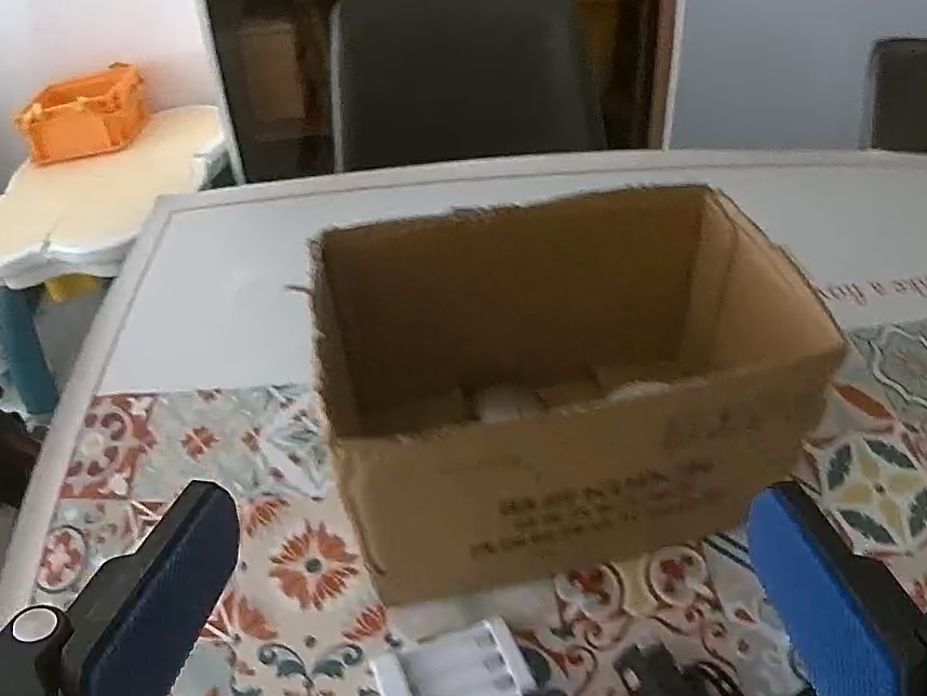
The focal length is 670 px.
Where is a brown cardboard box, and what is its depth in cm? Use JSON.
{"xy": [545, 297], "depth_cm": 40.5}
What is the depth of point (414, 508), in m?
0.272
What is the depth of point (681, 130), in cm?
118.3
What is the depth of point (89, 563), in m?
0.351
